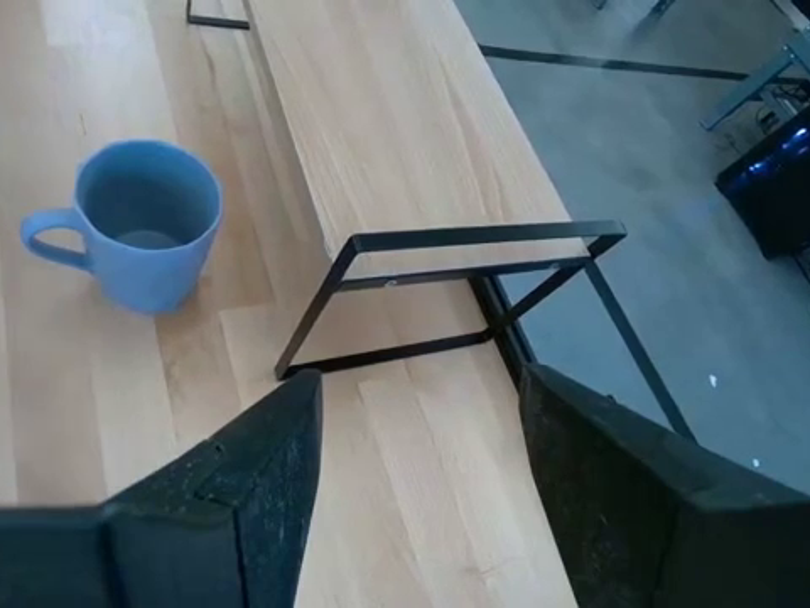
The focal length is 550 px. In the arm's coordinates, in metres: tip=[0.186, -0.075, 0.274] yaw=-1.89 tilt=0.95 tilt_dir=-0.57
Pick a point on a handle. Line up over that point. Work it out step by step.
Handle: at (54, 218)
Going straight down, the gripper lands at: (232, 563)
Offset right in the image ≈ -0.137 m
Offset up in the image ≈ 0.170 m
Image right, in the arm's axes = (cos(yaw), sin(yaw)) = (cos(-1.89), sin(-1.89)) = (-0.314, -0.949)
Image up, in the arm's axes = (-sin(yaw), cos(yaw)) = (0.949, -0.314)
Move = offset right × image right + offset up × image up = -0.137 × (-0.314, -0.949) + 0.170 × (0.949, -0.314) = (0.204, 0.077) m
Goal = tip + move = (0.186, -0.075) + (0.204, 0.077) = (0.390, 0.002) m
Length of the move = √(0.204² + 0.077²) = 0.218 m
Lined up to begin with (within 0.02 m)? 0.218 ≥ 0.02, so no
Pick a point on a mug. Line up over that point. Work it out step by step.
Mug: at (144, 217)
Going straight down, the gripper lands at: (232, 563)
Offset right in the image ≈ -0.098 m
Offset up in the image ≈ 0.226 m
Image right, in the arm's axes = (cos(yaw), sin(yaw)) = (cos(-1.89), sin(-1.89)) = (-0.314, -0.949)
Image up, in the arm's axes = (-sin(yaw), cos(yaw)) = (0.949, -0.314)
Move = offset right × image right + offset up × image up = -0.098 × (-0.314, -0.949) + 0.226 × (0.949, -0.314) = (0.245, 0.022) m
Goal = tip + move = (0.186, -0.075) + (0.245, 0.022) = (0.431, -0.053) m
Length of the move = √(0.245² + 0.022²) = 0.246 m
Lined up to begin with (within 0.02 m)? 0.246 ≥ 0.02, so no
